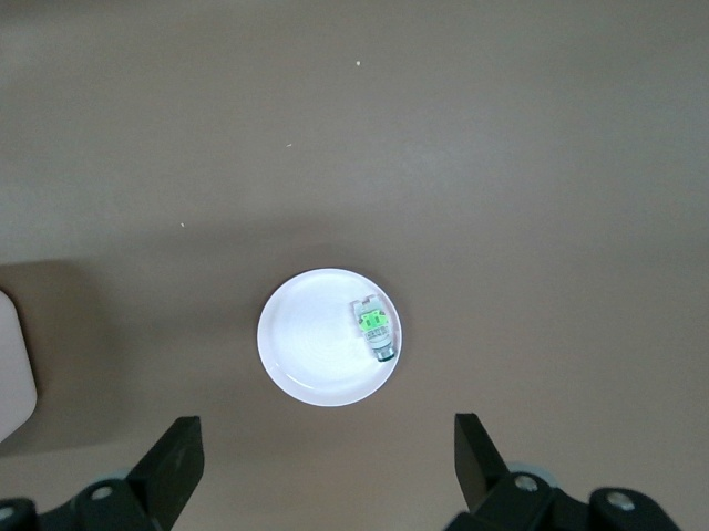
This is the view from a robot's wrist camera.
Can the hand, opened 300 millimetres, get around the plate at (316, 354)? Reply YES or NO.
Answer:
YES.
